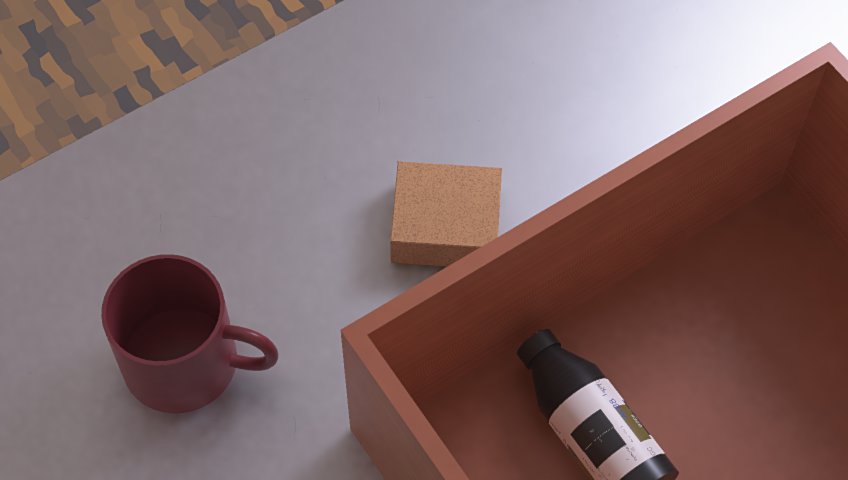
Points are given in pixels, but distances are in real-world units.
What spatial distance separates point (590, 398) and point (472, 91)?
303mm

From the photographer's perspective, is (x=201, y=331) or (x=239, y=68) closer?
(x=201, y=331)

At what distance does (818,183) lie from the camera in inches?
47.59

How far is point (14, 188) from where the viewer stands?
1.258 meters

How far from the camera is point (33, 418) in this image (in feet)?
3.833

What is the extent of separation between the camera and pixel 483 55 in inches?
51.90

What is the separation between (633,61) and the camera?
1316mm

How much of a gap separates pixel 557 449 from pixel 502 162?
0.795ft

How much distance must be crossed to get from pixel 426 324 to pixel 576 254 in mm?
129

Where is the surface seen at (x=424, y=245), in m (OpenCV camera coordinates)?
(0.000, 0.004, 1.199)

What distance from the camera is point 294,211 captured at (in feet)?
4.099

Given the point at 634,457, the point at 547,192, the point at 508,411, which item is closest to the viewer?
the point at 634,457

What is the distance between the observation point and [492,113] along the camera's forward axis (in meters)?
1.292

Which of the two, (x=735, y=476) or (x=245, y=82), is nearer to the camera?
(x=735, y=476)

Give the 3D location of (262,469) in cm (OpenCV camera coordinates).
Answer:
(-11.5, 16.3, 115.1)

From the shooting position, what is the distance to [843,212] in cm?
119.8

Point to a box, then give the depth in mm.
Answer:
(443, 212), 1209 mm

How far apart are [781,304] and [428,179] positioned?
28.0cm

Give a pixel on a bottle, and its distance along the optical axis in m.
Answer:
(591,415), 1.113 m
